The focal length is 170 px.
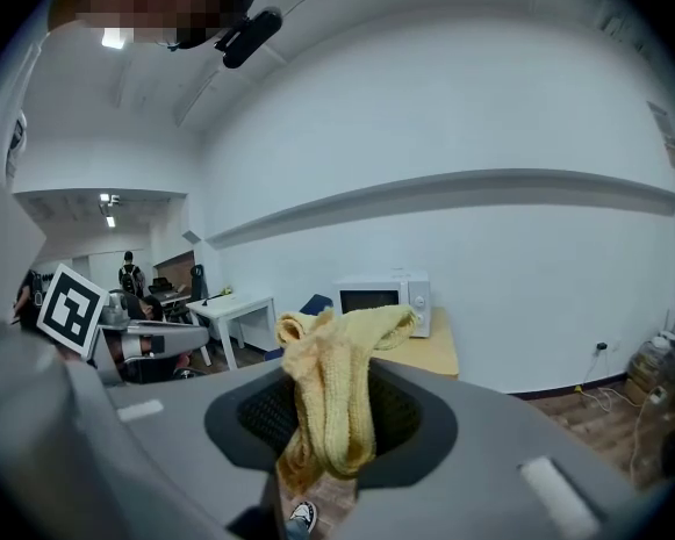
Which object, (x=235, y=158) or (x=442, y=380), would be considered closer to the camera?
(x=442, y=380)

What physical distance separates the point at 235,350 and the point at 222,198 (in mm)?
1930

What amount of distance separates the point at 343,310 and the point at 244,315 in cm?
170.3

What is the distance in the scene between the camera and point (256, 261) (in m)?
1.760

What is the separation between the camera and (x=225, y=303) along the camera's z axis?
142.6 cm

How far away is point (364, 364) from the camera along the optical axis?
0.295ft

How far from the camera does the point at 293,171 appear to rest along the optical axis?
1.212m

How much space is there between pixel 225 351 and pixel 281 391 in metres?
1.577

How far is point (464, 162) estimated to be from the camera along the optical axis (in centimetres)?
71.5

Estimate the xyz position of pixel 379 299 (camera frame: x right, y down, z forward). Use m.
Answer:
(0.184, 0.127, 0.753)

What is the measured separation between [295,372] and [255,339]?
229.0 cm

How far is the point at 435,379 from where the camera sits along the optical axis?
2.90 inches

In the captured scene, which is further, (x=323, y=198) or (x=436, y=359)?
(x=323, y=198)

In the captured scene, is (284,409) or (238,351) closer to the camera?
(284,409)

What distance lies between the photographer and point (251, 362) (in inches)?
68.93

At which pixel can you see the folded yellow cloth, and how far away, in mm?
(332,388), 79 mm

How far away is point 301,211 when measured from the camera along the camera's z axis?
4.637 feet

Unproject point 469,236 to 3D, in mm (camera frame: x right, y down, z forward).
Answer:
(772, -199, 877)
